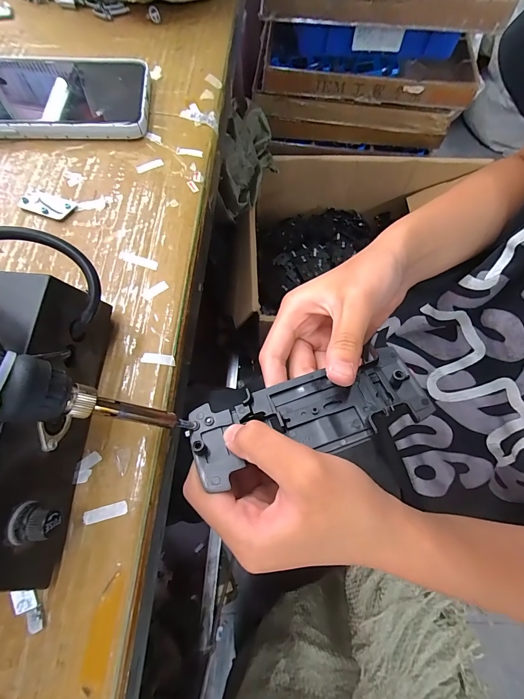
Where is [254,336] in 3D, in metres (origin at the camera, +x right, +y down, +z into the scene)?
(-0.016, -0.030, 0.721)

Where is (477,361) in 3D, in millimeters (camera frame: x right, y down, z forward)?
(196, 11, 297)

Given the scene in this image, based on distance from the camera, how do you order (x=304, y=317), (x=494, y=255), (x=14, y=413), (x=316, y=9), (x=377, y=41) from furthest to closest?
(x=377, y=41) → (x=316, y=9) → (x=494, y=255) → (x=304, y=317) → (x=14, y=413)

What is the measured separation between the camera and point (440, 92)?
71.0 cm

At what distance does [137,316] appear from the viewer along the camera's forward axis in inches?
7.86

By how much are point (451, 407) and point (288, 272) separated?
536 millimetres

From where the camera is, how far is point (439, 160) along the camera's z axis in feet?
2.67

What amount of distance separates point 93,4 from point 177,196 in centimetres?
23.9

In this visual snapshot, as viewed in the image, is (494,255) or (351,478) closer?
(351,478)

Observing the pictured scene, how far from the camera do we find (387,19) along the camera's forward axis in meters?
0.62

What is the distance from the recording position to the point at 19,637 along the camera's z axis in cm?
14.1

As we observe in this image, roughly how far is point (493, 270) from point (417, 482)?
20.9cm

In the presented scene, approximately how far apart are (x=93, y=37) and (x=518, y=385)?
471 millimetres

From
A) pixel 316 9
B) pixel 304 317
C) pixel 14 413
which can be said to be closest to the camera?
pixel 14 413

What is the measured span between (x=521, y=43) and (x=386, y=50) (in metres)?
0.66

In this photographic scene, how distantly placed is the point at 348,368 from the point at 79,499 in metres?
0.15

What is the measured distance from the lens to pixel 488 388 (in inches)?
11.42

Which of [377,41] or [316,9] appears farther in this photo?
[377,41]

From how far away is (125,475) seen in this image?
0.548ft

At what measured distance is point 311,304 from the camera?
20.3 cm

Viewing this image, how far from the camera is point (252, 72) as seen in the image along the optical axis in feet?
2.74

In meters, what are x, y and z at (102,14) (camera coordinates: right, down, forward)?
(-0.146, -0.306, 0.299)

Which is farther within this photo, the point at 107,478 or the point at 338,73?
the point at 338,73
